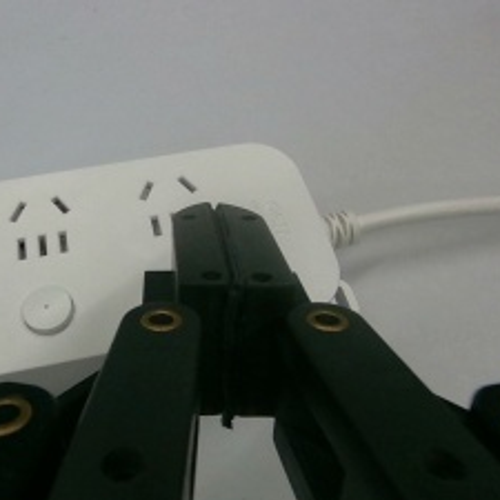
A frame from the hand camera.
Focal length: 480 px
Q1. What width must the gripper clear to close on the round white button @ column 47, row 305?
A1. 0.5 in

